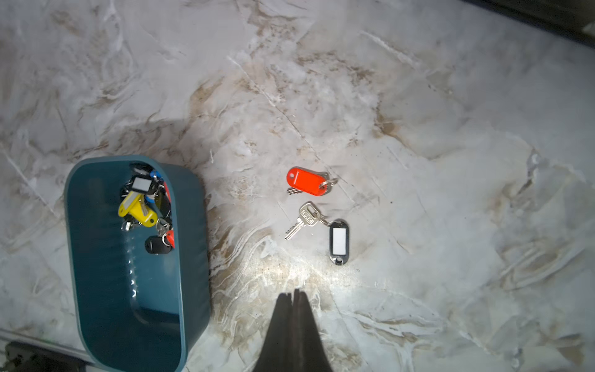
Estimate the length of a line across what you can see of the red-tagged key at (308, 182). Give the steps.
Actual span ≈ 4.9 cm
Edges: (287, 175), (326, 188)
Span in the image = √((326 − 287)² + (188 − 175)²) = 41 px
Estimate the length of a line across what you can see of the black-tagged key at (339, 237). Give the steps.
Actual span ≈ 5.0 cm
Edges: (339, 219), (339, 265)
Span in the image = 265 − 219 = 46 px
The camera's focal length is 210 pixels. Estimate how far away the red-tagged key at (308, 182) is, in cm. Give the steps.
Depth = focal length × actual span ÷ span in the image = 210 × 4.9 ÷ 41 = 25.1 cm
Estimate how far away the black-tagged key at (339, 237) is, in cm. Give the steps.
Depth = focal length × actual span ÷ span in the image = 210 × 5.0 ÷ 46 = 22.8 cm
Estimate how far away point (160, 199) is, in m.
0.284
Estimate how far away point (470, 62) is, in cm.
19.9
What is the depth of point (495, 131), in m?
0.199
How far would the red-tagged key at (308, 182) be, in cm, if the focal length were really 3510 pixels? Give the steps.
Depth = focal length × actual span ÷ span in the image = 3510 × 4.9 ÷ 41 = 419.5 cm
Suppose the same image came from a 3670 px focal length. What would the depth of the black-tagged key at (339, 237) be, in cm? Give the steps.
Depth = focal length × actual span ÷ span in the image = 3670 × 5.0 ÷ 46 = 398.9 cm
